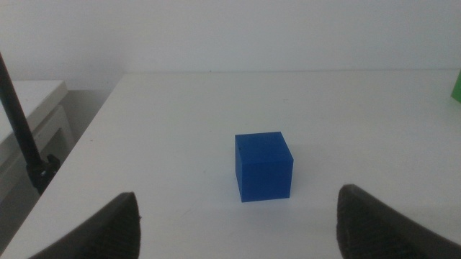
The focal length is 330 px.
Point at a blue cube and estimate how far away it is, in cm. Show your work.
Pixel: (263, 155)
Opposite edges: (262, 133), (267, 199)
Apparent span = sqrt((267 - 262)^2 + (199 - 133)^2) = 66 px
Physical span ≈ 6.8 cm
Distance = focal length * physical span / apparent span = 330 * 6.8 / 66 = 34.0 cm
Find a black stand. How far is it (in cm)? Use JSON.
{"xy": [42, 170], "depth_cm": 46.5}
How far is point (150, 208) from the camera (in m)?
0.333
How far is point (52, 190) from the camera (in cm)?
36.0
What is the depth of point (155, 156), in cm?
41.0
